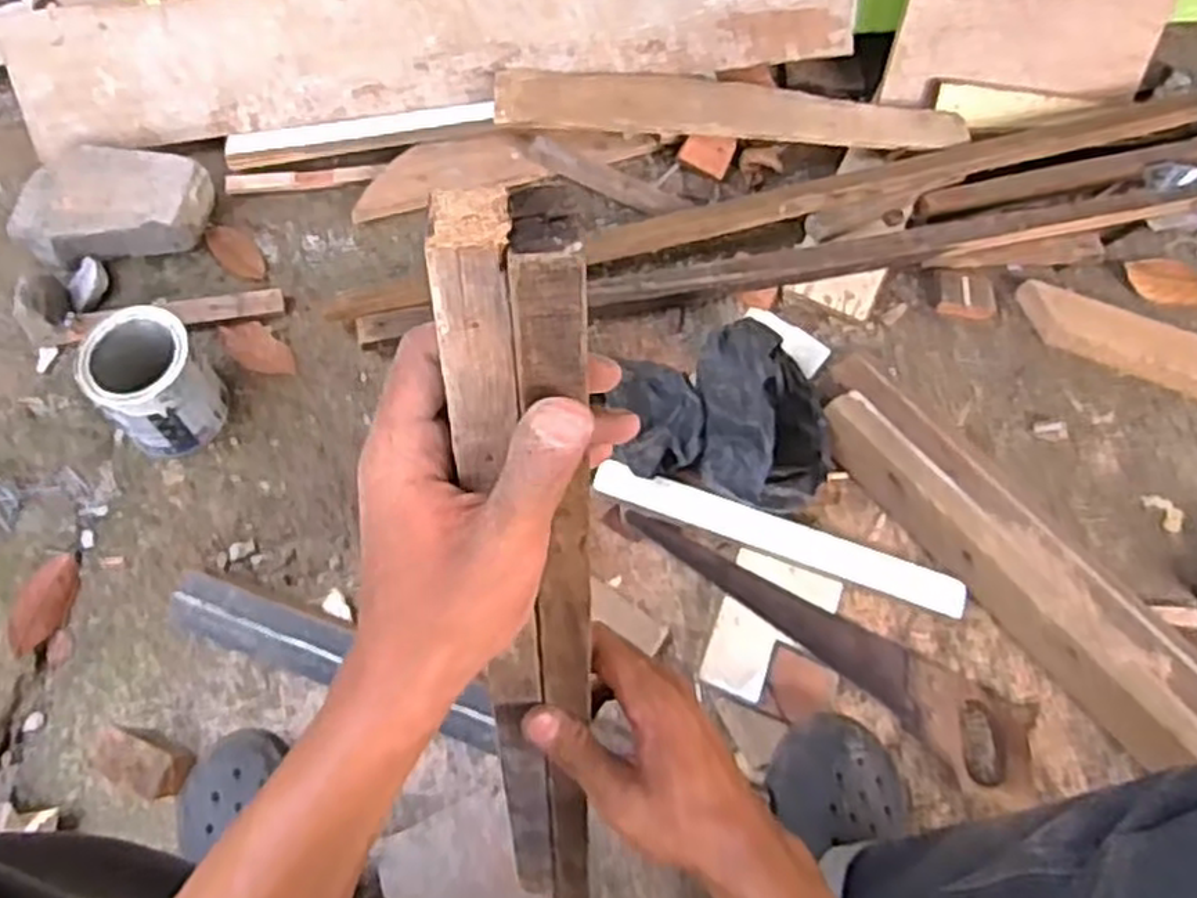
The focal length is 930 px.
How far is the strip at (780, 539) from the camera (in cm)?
91.2
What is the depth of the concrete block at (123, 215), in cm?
110.3
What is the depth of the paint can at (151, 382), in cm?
95.8
